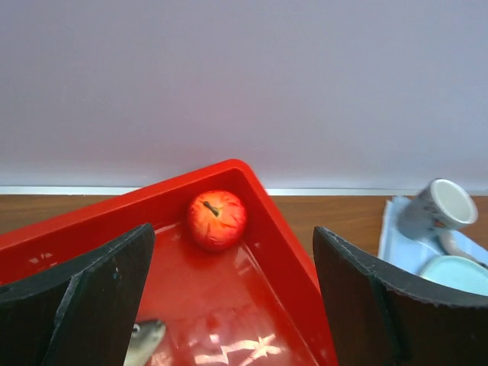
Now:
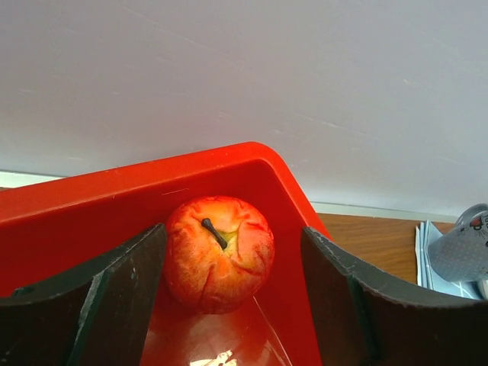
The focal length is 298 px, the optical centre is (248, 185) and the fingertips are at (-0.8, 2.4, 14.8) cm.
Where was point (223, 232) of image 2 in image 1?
[215, 208]
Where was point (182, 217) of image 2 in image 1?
[195, 202]
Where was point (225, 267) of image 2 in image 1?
[216, 224]
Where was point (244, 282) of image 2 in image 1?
[226, 231]
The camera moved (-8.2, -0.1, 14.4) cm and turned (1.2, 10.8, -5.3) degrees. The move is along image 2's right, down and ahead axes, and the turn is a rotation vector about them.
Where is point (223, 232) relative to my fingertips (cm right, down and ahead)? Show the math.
In image 1: (215, 208)
Lens distortion: small
With the camera's turn undone = (215, 208) rotated by (-1.2, -10.8, 5.3) degrees = (154, 209)
Shift in x = 154 - 223 = -69 px
Pixels from centre = 154 - 248 = -94 px
Depth = (focal length * move right - pixels from centre * move ahead) / shift = (298 * (-8.2) - (-94) * 14.4) / (-69) = (-2443.6 - (-1353.6)) / (-69) = -1090 / (-69) = 15.8 cm
Right of the camera = (x - centre x) * depth / focal length = (223 - 248) * 15.8 / 298 = -1.3 cm
Down from the camera = (y - centre y) * depth / focal length = (232 - 185) * 15.8 / 298 = 2.5 cm
From the fingertips = (right, down, depth) - fingertips = (-1.3, 2.5, 15.8) - (-0.8, 2.4, 14.8) = (-0.5, 0.1, 1.0) cm
Would closing now pinch that exact spot? maybe
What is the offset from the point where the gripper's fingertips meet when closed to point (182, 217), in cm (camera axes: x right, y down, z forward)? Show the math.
In image 1: (195, 202)
Lens distortion: small
With the camera's turn undone = (195, 202) rotated by (-1.2, -10.8, 5.3) degrees = (133, 201)
Shift in x = 133 - 182 = -49 px
Pixels from centre = 133 - 248 = -115 px
Depth = (focal length * move right - pixels from centre * move ahead) / shift = (298 * (-8.2) - (-115) * 14.4) / (-49) = (-2443.6 - (-1656)) / (-49) = -787.6 / (-49) = 16.1 cm
Right of the camera = (x - centre x) * depth / focal length = (182 - 248) * 16.1 / 298 = -3.6 cm
Down from the camera = (y - centre y) * depth / focal length = (217 - 185) * 16.1 / 298 = 1.7 cm
From the fingertips = (right, down, depth) - fingertips = (-3.6, 1.7, 16.1) - (-0.8, 2.4, 14.8) = (-2.8, -0.7, 1.3) cm
Would closing now pinch that exact spot? maybe
